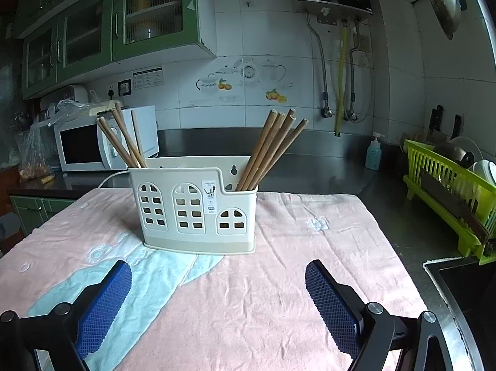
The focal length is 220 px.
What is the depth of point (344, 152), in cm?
95.9
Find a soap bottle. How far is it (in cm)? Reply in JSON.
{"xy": [374, 150], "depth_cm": 77.1}
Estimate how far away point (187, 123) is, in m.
1.08
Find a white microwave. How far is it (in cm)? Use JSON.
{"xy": [82, 146], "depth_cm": 84.7}
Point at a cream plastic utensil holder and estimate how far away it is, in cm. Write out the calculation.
Location: (180, 214)
Opposite edges: (137, 207), (255, 204)
Apparent size = sqrt((255 - 137)**2 + (207 - 204)**2) = 118 px
Physical size ~ 18.6 cm
Distance = focal length * physical size / apparent size = 220 * 18.6 / 118 = 34.7 cm
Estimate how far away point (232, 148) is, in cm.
107.7
